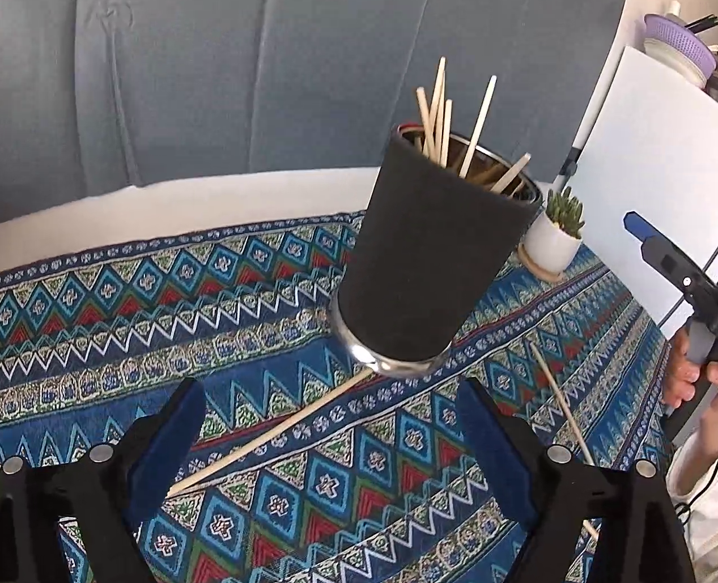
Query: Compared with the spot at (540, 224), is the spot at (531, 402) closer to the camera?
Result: Yep
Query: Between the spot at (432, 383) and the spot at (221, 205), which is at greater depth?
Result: I'd go with the spot at (221, 205).
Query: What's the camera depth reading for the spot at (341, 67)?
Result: I'd estimate 14.2 in.
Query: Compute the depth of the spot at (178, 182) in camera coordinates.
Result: 14.6 in, roughly.
